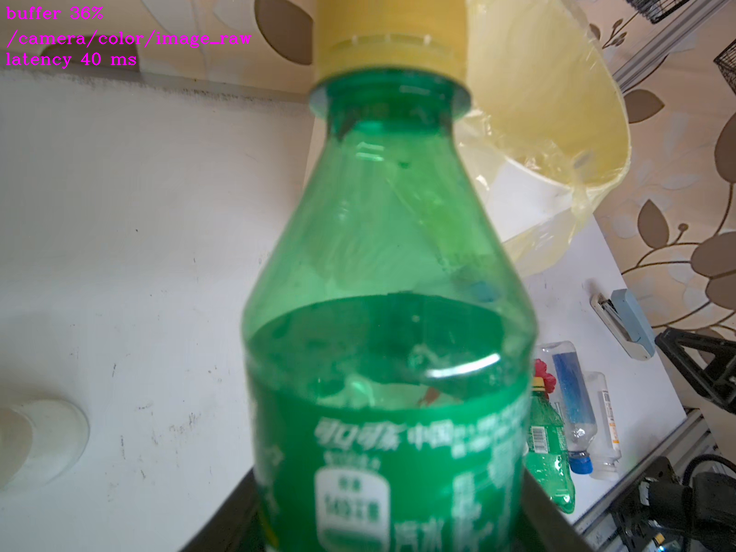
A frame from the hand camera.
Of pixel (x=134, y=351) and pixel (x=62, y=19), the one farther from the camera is pixel (x=62, y=19).
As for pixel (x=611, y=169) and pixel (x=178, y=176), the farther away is pixel (x=178, y=176).
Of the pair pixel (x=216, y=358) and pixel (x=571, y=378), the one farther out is pixel (x=571, y=378).
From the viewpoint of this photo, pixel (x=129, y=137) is 397 millimeters away.
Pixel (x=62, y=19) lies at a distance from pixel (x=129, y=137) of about 131 millimeters.
